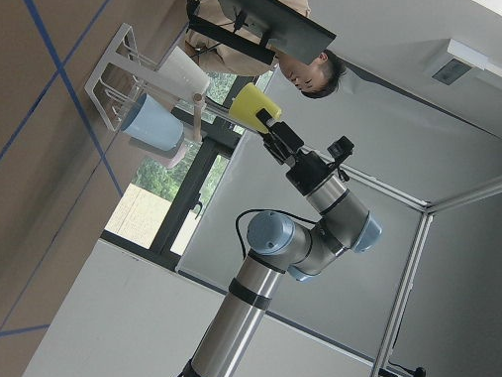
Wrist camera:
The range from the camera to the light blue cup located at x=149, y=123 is 74.4 cm.
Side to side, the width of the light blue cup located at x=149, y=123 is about 6.5 cm.
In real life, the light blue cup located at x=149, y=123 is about 9.4 cm long.
